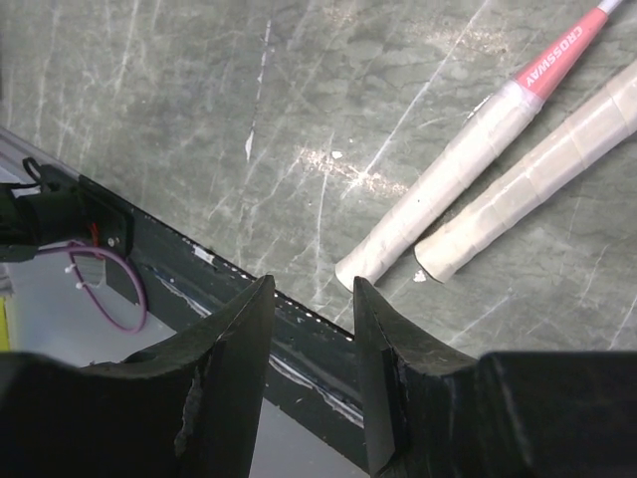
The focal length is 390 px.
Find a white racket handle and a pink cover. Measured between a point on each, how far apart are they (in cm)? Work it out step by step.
White racket handle: at (604, 121), depth ≈ 18.5 cm
Pink cover: at (540, 77), depth ≈ 19.4 cm
Difference in the image plane ≈ 3.6 cm
Depth difference = 19.4 − 18.5 = 0.9 cm
Distance = √(difference in the image plane² + depth difference²) = √(3.6² + 0.9²) = 3.7 cm
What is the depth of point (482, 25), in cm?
22.1
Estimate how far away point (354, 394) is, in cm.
32.8
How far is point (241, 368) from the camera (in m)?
0.095
